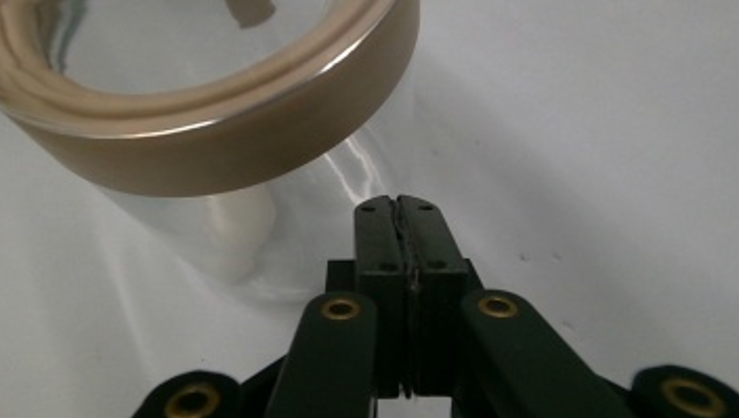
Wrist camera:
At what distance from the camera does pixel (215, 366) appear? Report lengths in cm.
Around 13.6 centimeters.
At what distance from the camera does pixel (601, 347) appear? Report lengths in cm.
Around 13.3 centimeters.
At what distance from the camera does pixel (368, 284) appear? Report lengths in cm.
Around 7.7 centimeters.
